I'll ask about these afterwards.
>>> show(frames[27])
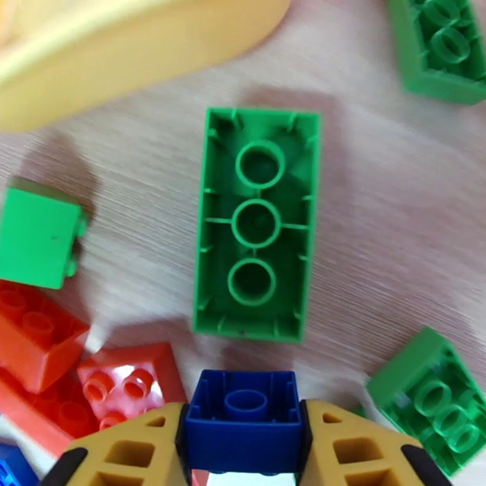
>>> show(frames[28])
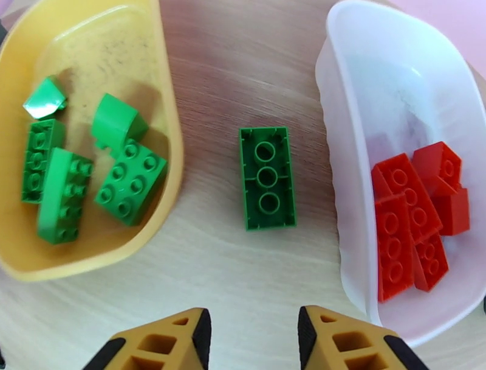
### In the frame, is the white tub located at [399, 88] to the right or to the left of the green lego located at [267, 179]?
Right

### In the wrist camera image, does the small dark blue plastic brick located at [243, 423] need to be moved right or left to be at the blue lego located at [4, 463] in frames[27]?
Left

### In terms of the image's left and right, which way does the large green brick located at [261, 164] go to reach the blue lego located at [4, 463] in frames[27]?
Left

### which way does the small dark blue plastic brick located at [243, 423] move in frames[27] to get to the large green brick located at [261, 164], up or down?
Up

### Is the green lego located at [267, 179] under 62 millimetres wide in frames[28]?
Yes

